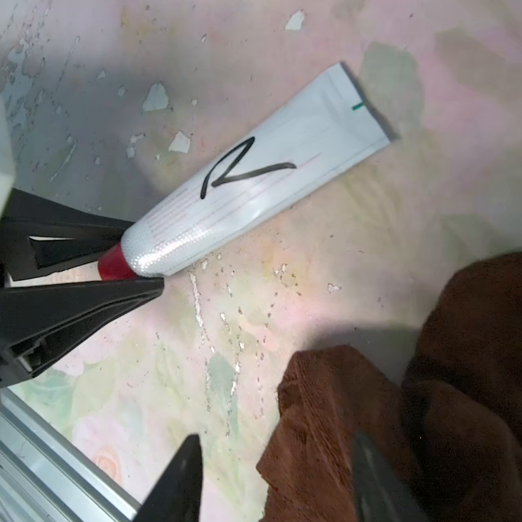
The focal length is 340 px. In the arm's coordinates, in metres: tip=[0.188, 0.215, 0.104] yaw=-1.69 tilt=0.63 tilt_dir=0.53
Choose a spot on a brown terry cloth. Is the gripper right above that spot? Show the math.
Brown terry cloth: pixel (335, 396)
Going straight down, the gripper lands at: (321, 378)
Offset right in the image ≈ 0.008 m
Offset up in the image ≈ -0.004 m
Image right, in the arm's axes = (cos(yaw), sin(yaw)) = (cos(-1.69), sin(-1.69)) = (-0.119, -0.993)
Image up, in the arm's axes = (-sin(yaw), cos(yaw)) = (0.993, -0.119)
Move = offset right × image right + offset up × image up = 0.008 × (-0.119, -0.993) + (-0.004) × (0.993, -0.119) = (-0.005, -0.007) m
Target = tip + move = (0.188, 0.215) + (-0.005, -0.007) = (0.183, 0.208) m
Distance to move = √((-0.005)² + (-0.007)²) = 0.009 m
Lined up (within 0.02 m)? 0.009 < 0.02, so yes
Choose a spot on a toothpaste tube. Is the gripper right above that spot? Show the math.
Toothpaste tube: pixel (322, 132)
Going straight down, the gripper lands at: (321, 378)
Offset right in the image ≈ -0.007 m
Offset up in the image ≈ 0.110 m
Image right, in the arm's axes = (cos(yaw), sin(yaw)) = (cos(-1.69), sin(-1.69)) = (-0.119, -0.993)
Image up, in the arm's axes = (-sin(yaw), cos(yaw)) = (0.993, -0.119)
Move = offset right × image right + offset up × image up = -0.007 × (-0.119, -0.993) + 0.110 × (0.993, -0.119) = (0.110, -0.006) m
Target = tip + move = (0.188, 0.215) + (0.110, -0.006) = (0.298, 0.209) m
Distance to move = √(0.110² + (-0.006)²) = 0.110 m
Lined up (within 0.02 m)? 0.110 ≥ 0.02, so no
